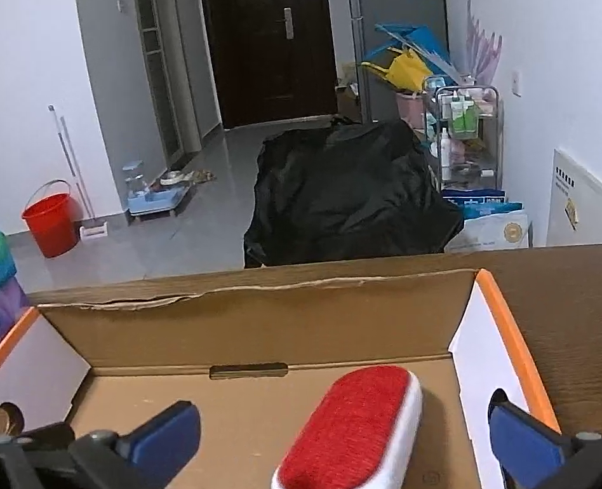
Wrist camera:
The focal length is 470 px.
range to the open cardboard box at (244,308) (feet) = 1
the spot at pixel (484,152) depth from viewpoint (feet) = 6
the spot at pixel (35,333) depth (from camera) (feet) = 1
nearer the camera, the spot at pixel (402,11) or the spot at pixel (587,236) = spot at pixel (587,236)
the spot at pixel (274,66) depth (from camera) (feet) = 14
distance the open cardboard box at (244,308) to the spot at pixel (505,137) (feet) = 5
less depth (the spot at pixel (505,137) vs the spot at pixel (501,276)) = spot at pixel (501,276)
